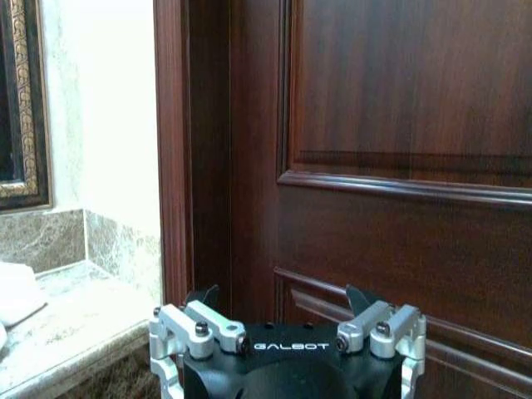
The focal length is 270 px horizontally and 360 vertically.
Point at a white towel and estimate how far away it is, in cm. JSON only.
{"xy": [21, 295], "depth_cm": 51.2}
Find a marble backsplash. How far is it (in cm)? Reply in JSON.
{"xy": [43, 240], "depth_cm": 65.3}
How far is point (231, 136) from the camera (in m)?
0.53
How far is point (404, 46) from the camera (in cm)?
35.2
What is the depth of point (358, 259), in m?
0.41
